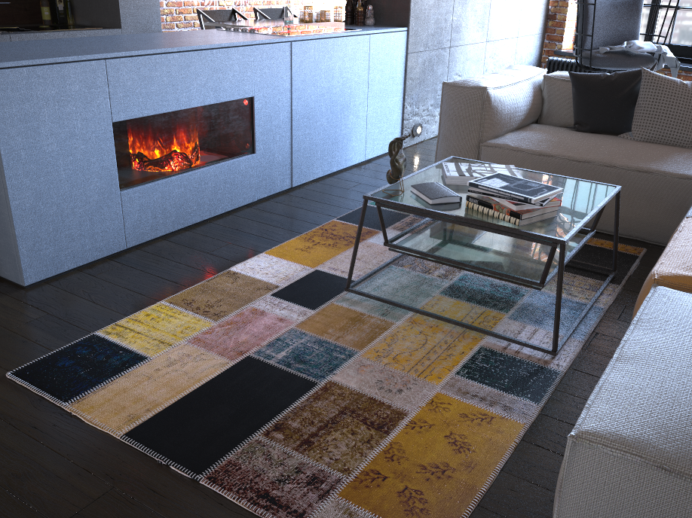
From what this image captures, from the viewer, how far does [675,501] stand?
3.99ft

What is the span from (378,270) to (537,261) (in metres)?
0.65

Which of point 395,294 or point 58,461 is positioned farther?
point 395,294

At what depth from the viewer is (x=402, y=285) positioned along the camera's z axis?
2.70 m

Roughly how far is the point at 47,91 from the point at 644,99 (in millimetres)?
2861

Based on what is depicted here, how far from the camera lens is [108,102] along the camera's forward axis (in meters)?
2.71

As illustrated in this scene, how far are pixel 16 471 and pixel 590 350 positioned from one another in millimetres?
1781

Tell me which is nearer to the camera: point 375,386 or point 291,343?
point 375,386

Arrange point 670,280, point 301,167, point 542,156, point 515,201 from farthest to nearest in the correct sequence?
point 301,167 → point 542,156 → point 515,201 → point 670,280

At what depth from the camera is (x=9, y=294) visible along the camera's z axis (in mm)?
2564

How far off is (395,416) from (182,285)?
45.8 inches

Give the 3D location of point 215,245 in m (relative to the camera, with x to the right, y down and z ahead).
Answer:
(-0.60, -0.06, 3.08)

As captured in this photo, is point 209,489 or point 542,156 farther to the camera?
point 542,156

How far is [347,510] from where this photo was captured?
1.55 meters

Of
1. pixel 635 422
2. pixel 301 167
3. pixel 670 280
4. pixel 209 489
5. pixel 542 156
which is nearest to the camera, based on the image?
pixel 635 422

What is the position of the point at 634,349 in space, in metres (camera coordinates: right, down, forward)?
(0.69, 0.22, 1.59)

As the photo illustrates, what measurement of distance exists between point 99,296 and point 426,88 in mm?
3184

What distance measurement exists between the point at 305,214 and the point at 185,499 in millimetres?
2087

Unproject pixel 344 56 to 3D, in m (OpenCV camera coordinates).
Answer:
(-0.01, -1.21, 4.02)

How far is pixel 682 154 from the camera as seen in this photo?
331cm

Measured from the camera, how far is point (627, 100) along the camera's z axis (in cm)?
360

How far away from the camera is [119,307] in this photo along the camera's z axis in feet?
8.15

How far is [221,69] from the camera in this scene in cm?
319
